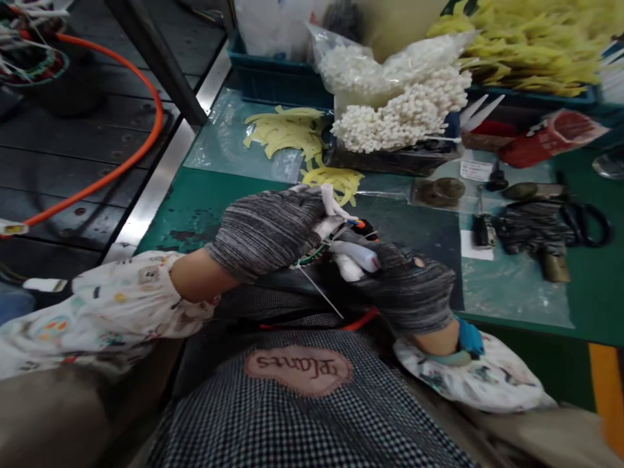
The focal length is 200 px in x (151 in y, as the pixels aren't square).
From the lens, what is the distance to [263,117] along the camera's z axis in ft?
1.266

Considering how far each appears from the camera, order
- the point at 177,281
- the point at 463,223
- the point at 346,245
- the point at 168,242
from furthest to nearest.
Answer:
the point at 463,223
the point at 168,242
the point at 346,245
the point at 177,281

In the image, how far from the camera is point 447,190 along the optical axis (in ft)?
1.272

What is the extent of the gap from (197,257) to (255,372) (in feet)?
0.553

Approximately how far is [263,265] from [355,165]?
291 mm

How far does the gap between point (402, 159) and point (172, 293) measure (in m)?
0.408

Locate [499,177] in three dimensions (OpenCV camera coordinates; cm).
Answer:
(32.4, -13.1, 40.0)

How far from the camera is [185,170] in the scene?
1.099 ft

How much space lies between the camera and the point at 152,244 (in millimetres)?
300

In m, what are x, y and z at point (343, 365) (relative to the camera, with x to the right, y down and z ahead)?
(0.035, 0.203, 0.240)

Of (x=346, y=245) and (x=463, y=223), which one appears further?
(x=463, y=223)

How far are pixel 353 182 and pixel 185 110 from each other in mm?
328

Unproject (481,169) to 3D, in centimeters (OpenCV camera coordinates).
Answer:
(30.9, -15.9, 41.8)

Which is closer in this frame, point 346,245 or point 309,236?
point 309,236

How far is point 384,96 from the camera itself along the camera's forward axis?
260 mm

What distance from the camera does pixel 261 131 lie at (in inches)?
14.76

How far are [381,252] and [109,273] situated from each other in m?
0.260

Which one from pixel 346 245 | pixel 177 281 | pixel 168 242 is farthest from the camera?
pixel 168 242

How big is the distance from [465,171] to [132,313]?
21.54 inches

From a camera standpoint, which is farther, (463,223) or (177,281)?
(463,223)

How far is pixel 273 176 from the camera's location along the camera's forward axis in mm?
351

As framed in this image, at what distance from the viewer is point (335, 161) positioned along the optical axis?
0.356 m

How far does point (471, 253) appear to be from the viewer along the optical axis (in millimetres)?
364
